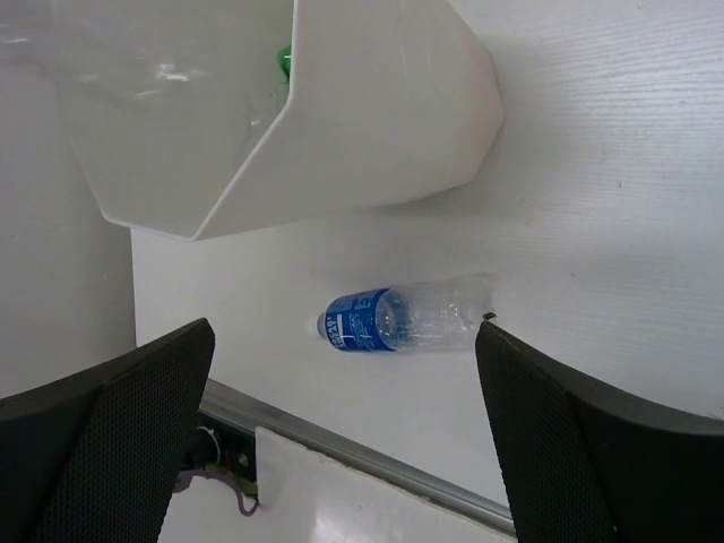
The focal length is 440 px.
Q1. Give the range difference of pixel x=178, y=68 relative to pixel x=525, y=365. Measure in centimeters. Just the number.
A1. 22.5

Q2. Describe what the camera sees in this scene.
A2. A clear bottle with a blue label lies on its side on a pale surface, between two dark gripper fingers. Above it is a whitish open container with something green partly visible inside. A metallic strip runs along the edge of the surface near the bottom.

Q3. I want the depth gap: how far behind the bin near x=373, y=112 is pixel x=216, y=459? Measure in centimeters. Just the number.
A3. 47.2

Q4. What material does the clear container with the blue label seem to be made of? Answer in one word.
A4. Plastic

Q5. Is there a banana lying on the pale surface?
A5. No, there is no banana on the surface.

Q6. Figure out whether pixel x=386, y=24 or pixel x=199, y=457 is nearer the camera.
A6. pixel x=386, y=24

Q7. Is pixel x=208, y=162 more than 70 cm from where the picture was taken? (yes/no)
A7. No

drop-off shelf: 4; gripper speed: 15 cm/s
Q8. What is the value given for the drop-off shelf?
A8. The drop-off shelf value is 4.

